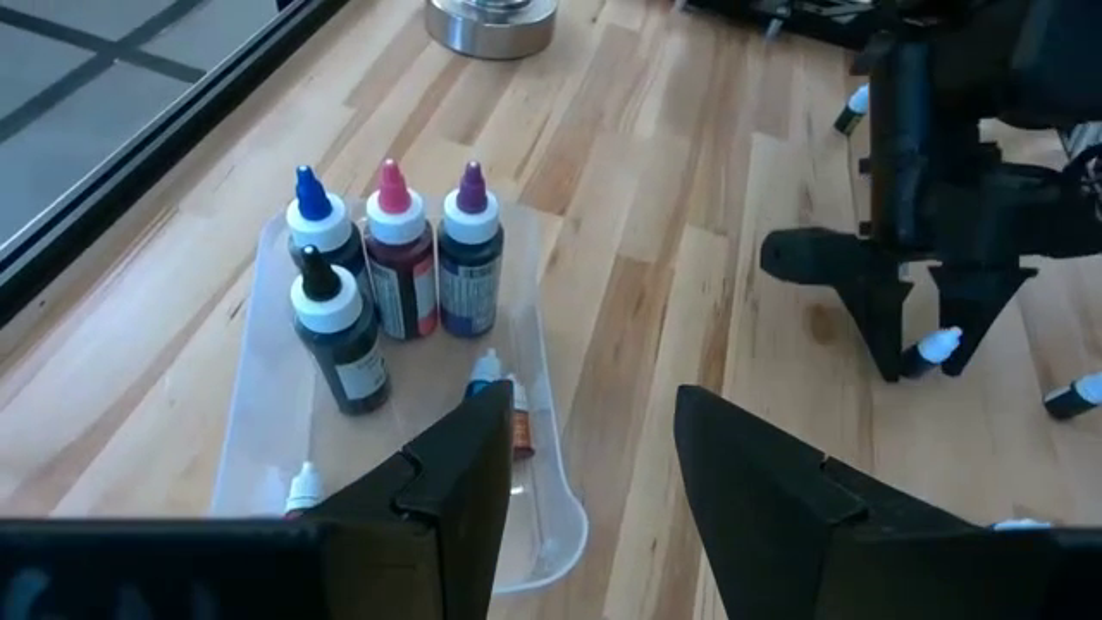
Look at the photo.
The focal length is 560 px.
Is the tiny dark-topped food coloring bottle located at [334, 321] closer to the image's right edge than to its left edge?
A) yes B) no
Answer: B
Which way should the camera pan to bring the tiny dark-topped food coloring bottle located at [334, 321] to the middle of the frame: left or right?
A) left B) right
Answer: A
